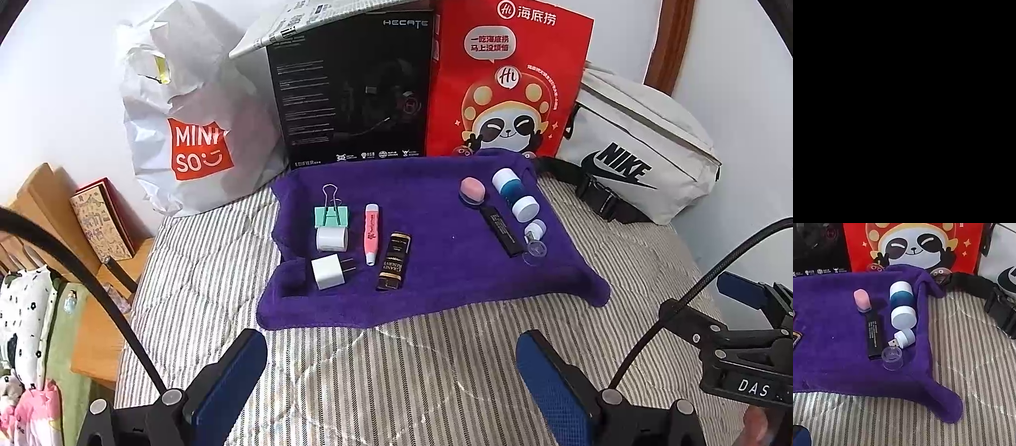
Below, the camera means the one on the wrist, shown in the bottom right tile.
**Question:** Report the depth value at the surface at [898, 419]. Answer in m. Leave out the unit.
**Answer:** 0.268

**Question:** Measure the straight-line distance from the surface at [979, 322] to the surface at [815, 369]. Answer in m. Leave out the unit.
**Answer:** 0.256

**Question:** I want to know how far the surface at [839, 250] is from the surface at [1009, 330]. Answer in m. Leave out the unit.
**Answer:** 0.322

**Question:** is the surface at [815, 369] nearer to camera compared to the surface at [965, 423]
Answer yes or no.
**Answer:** no

